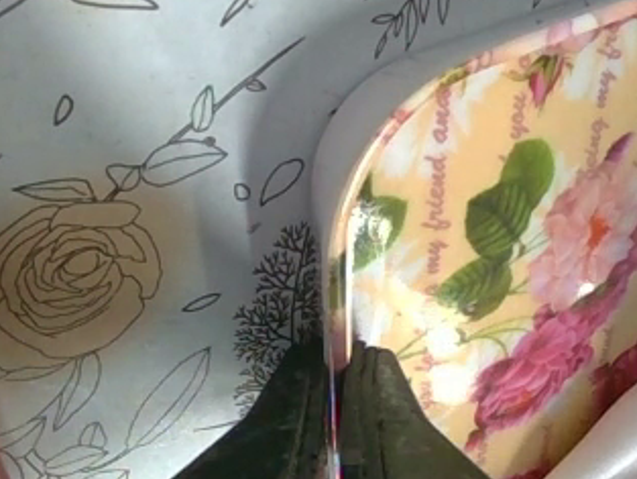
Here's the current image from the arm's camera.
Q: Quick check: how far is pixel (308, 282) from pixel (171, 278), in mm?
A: 25 mm
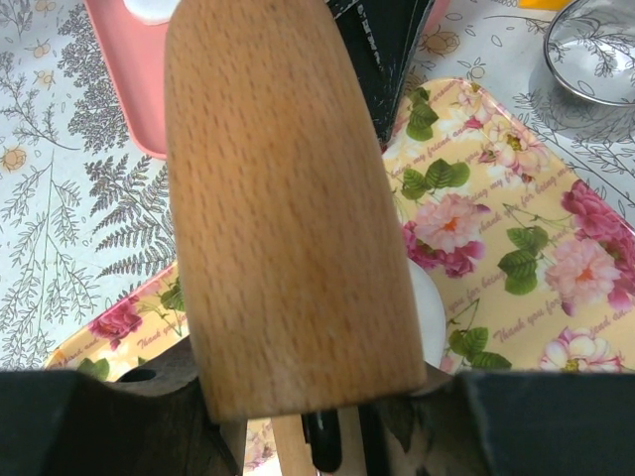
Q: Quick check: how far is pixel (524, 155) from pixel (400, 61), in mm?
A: 81 mm
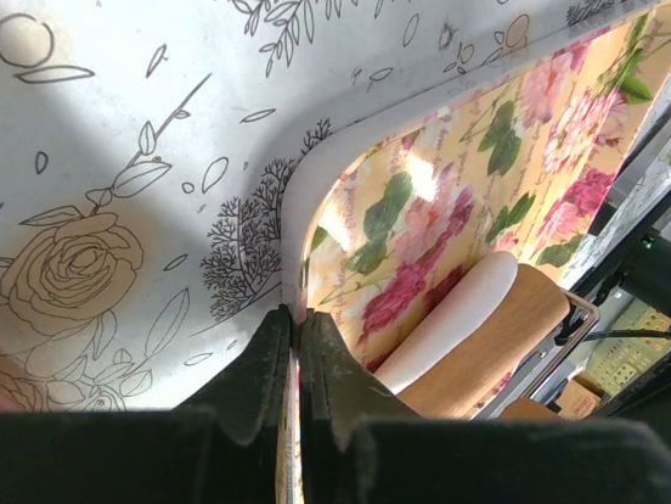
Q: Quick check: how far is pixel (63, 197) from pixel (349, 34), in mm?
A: 67 mm
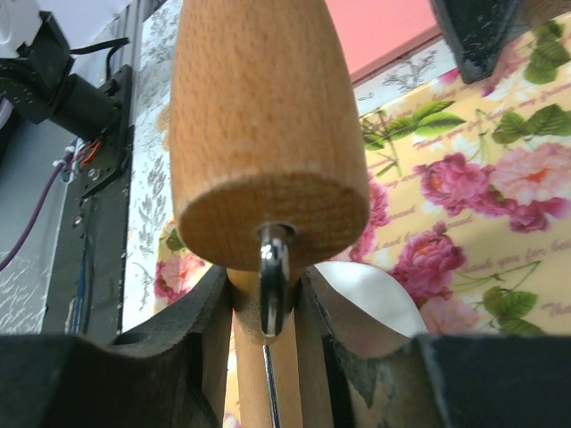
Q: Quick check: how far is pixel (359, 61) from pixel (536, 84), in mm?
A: 113 mm
